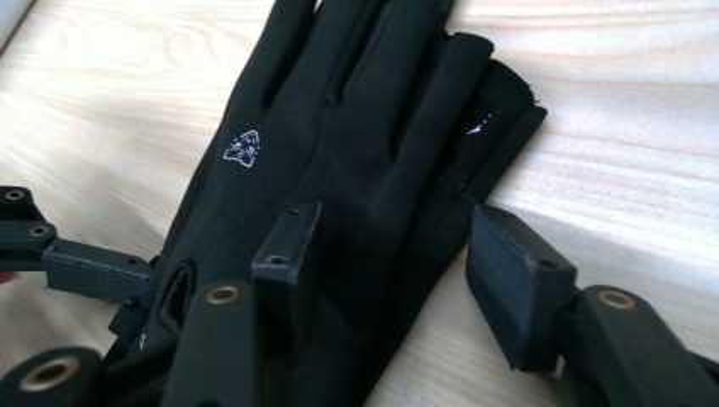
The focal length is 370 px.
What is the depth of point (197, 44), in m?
0.208
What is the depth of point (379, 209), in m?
0.098
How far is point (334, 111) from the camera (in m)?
0.114
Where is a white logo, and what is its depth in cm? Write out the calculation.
Position in the image: (243, 150)
Opposite edges: (237, 160), (254, 130)
Span in the image = sqrt((254 - 237)^2 + (160 - 130)^2) = 34 px
Real span: about 1.2 cm
Distance from the camera = focal length * real span / span in the image = 370 * 1.2 / 34 = 13.1 cm
